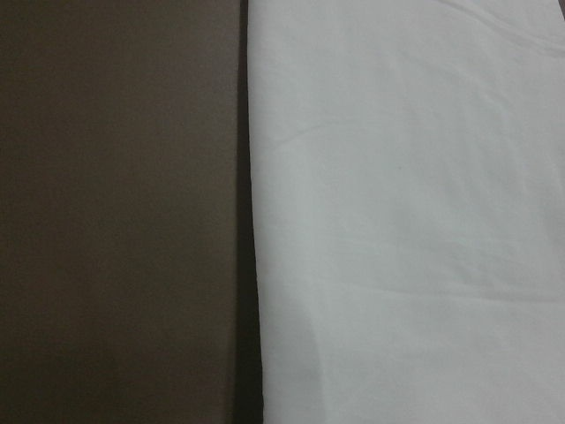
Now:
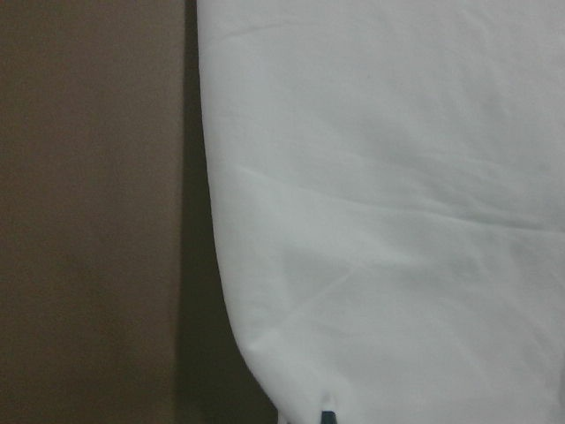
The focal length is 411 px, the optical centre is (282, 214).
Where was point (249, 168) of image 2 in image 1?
[297, 269]
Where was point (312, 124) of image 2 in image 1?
[350, 220]
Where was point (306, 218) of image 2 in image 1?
[348, 313]
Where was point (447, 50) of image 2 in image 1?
[468, 135]
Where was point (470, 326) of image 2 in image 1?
[495, 404]
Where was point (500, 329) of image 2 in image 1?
[522, 404]
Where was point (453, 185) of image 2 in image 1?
[477, 267]
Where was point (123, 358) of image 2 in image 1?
out of view
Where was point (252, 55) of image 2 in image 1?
[298, 160]
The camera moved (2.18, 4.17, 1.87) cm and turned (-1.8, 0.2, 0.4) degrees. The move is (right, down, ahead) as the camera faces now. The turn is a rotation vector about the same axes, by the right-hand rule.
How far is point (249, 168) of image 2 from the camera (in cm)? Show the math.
In image 1: (297, 269)
Lens distortion: small
With the camera's turn undone = (297, 269) rotated by (1.8, -0.2, -0.4) degrees = (296, 256)
Disparity in y = 256 - 168 = 88 px
Pixels from centre = 256 - 214 = 42 px
Depth = (focal length · move down - pixels from centre · move ahead) / disparity = (411 · 4.17 - 42 · 1.87) / 88 = (1713.87 - 78.54) / 88 = 1635.33 / 88 = 18.6 cm
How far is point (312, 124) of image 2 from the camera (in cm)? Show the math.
In image 1: (350, 220)
Lens distortion: small
With the camera's turn undone = (350, 220) rotated by (1.8, -0.2, -0.4) degrees = (349, 207)
Disparity in y = 207 - 124 = 83 px
Pixels from centre = 207 - 214 = -7 px
Depth = (focal length · move down - pixels from centre · move ahead) / disparity = (411 · 4.17 - (-7) · 1.87) / 83 = (1713.87 - (-13.09)) / 83 = 1726.96 / 83 = 20.8 cm
